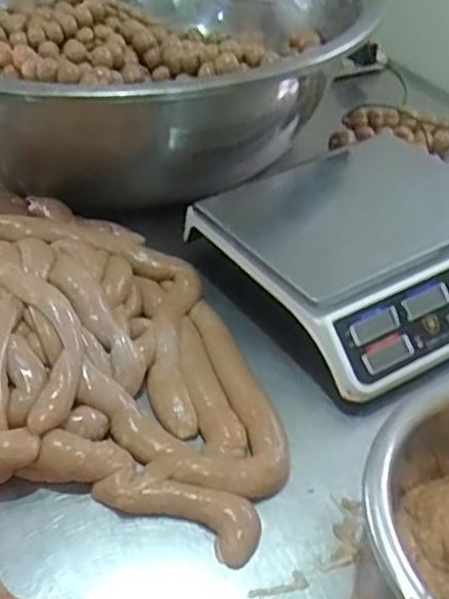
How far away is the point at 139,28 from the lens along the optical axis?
1152mm

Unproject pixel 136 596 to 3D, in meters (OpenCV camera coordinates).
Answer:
(-0.076, 0.259, 0.514)

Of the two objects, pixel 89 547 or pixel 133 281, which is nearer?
pixel 89 547

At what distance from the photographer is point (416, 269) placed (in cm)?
72.9

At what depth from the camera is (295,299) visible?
683 millimetres

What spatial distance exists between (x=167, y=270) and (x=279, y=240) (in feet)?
0.492

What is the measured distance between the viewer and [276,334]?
948 mm

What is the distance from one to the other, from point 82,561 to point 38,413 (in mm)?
145

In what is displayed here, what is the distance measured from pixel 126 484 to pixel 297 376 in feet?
0.827

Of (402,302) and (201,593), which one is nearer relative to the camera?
(201,593)

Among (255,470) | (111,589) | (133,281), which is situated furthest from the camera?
(133,281)

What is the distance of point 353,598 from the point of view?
1.727ft

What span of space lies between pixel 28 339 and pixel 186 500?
23.5 cm

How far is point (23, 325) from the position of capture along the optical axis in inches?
25.30

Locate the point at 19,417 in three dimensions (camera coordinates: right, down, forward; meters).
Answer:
(-0.201, 0.115, 0.591)

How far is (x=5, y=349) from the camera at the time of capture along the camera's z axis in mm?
607

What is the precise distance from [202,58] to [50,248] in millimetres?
448

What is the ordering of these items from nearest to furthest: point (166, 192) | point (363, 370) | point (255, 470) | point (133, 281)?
point (255, 470) → point (363, 370) → point (133, 281) → point (166, 192)

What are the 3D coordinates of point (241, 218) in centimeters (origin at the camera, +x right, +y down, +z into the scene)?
(1.8, -9.7, 81.9)

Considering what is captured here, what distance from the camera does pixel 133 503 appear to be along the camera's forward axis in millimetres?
565

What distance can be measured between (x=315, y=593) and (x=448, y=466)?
185 mm

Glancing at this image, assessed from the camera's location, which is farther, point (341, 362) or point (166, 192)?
point (166, 192)

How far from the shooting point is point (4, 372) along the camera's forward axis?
0.607 metres
